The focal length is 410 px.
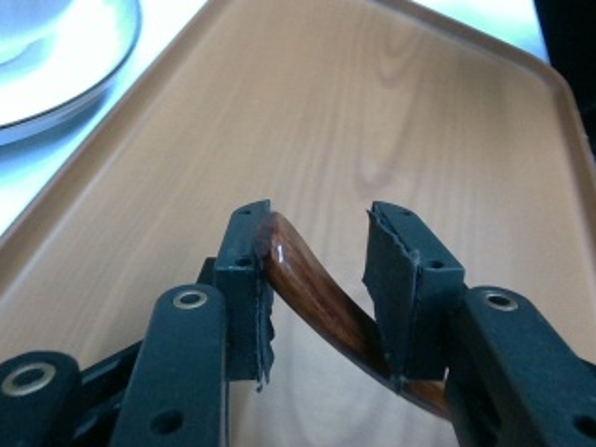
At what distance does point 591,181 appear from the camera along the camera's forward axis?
0.260 m

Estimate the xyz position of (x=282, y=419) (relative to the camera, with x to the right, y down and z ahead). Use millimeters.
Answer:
(-5, 66, 134)

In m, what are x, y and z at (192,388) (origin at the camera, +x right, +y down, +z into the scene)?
(-0.014, 0.021, 0.052)

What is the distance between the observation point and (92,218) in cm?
15.3

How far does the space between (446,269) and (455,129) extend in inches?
8.35

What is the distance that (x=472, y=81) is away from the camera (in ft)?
0.995

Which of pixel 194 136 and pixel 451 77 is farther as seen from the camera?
pixel 451 77

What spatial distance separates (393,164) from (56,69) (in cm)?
17.4

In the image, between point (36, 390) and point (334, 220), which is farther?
point (334, 220)

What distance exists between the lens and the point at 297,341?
0.495ft

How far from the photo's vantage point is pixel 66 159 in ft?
0.504

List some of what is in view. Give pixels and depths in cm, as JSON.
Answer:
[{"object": "handle", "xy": [317, 298], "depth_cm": 8.3}]

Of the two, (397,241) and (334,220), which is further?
(334,220)

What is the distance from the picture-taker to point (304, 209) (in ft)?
0.615

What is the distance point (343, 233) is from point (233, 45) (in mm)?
139

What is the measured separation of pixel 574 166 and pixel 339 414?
23.9 cm

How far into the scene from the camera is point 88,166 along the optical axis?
0.530 feet

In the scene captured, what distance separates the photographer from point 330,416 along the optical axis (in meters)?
0.139
